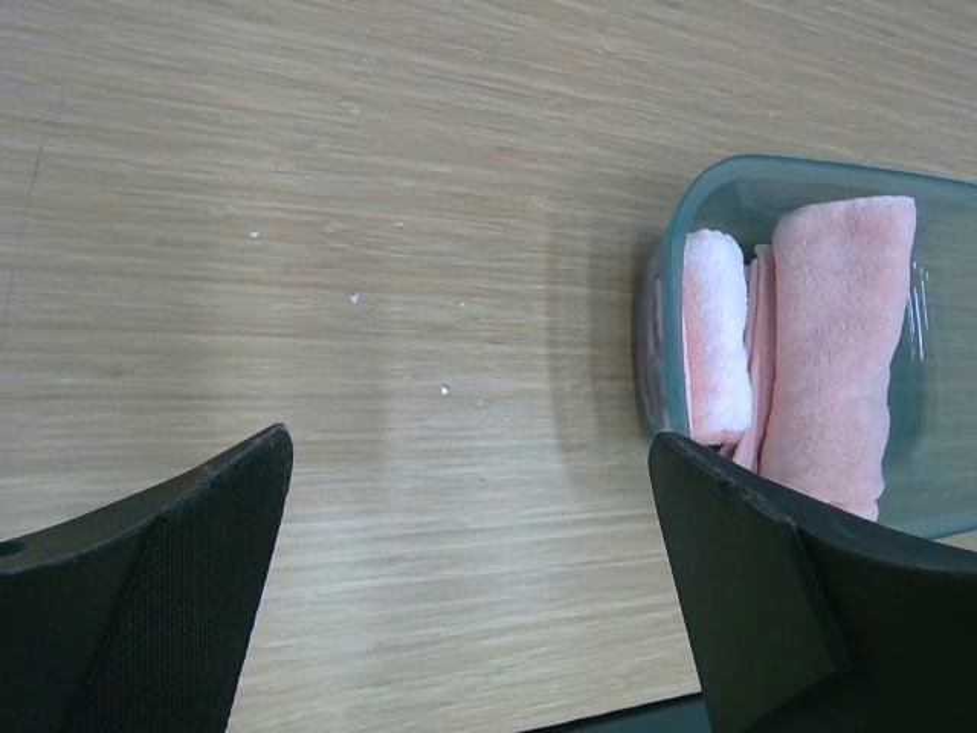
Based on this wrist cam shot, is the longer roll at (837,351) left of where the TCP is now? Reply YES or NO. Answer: NO
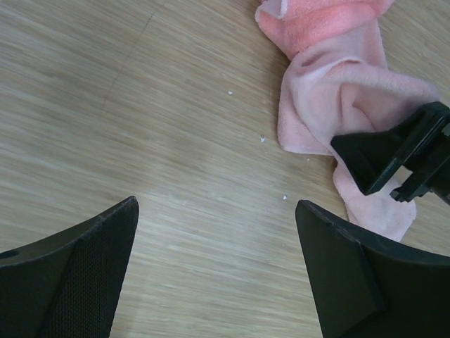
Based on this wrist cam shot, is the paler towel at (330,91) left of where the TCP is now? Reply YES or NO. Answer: NO
